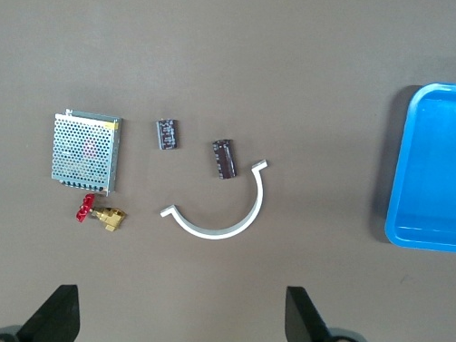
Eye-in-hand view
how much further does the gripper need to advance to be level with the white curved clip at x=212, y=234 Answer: 17.2 inches
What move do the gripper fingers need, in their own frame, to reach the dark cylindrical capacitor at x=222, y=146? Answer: right: 1.5 inches; up: 2.7 inches; forward: 16.3 inches
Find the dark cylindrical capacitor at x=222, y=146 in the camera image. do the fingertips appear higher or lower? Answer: lower
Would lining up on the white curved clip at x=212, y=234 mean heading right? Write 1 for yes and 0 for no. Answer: 1
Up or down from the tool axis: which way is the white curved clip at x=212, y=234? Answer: down
